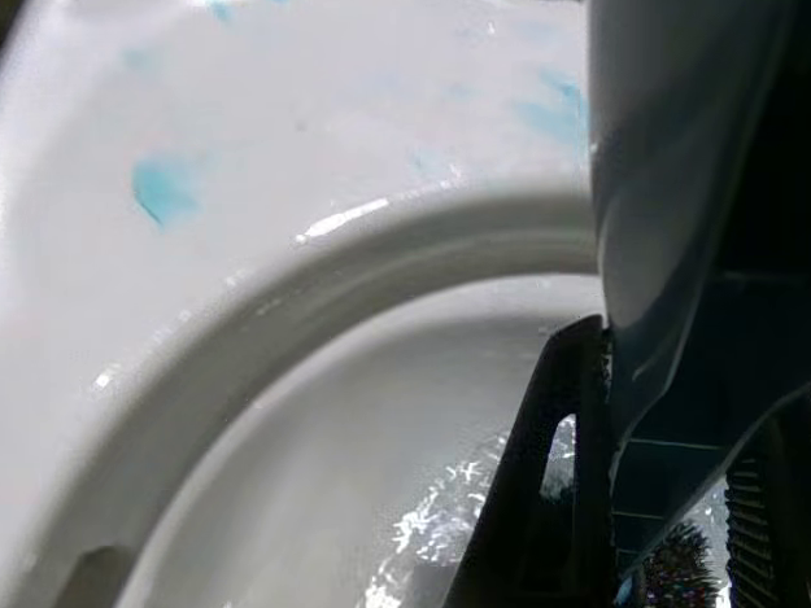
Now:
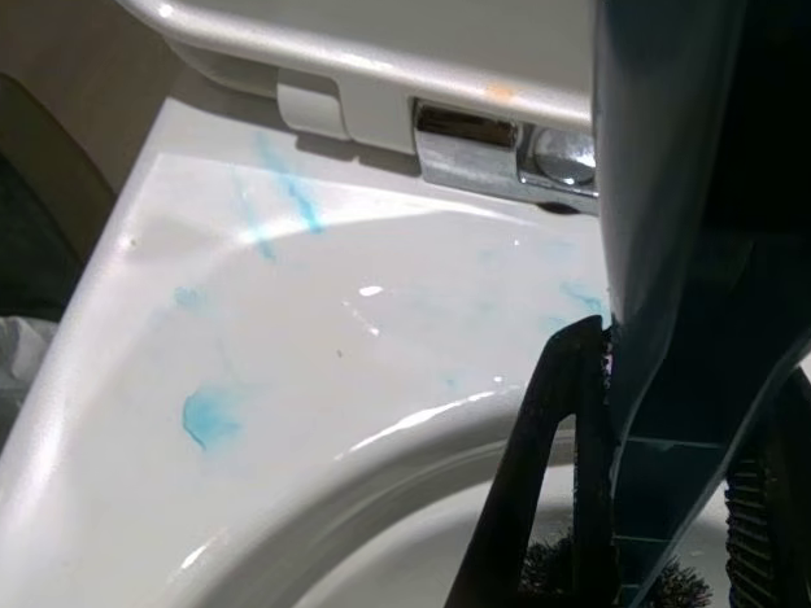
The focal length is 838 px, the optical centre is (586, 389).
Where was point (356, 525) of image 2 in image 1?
[318, 317]
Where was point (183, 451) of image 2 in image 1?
[135, 223]
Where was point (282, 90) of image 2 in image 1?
out of view
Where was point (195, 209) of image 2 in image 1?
out of view
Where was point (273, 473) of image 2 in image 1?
[231, 250]
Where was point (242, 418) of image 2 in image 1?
[197, 191]
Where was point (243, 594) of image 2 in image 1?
[201, 376]
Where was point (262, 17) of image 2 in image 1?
out of view
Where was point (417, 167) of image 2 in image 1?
out of view
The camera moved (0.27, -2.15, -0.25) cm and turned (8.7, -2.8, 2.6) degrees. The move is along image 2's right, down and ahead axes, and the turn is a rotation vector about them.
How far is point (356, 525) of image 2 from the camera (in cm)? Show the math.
Same point in image 1: (318, 317)
Lens distortion: small
Corrected for the turn = (318, 317) rotated by (-8.7, 2.8, -2.6) degrees = (363, 456)
Shift in y = 456 - 525 = -69 px
Pixels from centre = 456 - 389 = 67 px
Depth = (focal length * move down - pixels from centre * move ahead) / shift = (838 * (-2.15) - 67 * (-0.25)) / (-69) = (-1801.7 - (-16.75)) / (-69) = -1784.95 / (-69) = 25.9 cm
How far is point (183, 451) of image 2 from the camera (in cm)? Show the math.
Same point in image 1: (135, 223)
Lens distortion: small
Corrected for the turn = (135, 223) rotated by (-8.7, 2.8, -2.6) degrees = (189, 374)
Shift in y = 374 - 451 = -77 px
Pixels from centre = 374 - 389 = -15 px
Depth = (focal length * move down - pixels from centre * move ahead) / shift = (838 * (-2.15) - (-15) * (-0.25)) / (-77) = (-1801.7 - 3.75) / (-77) = -1805.45 / (-77) = 23.4 cm
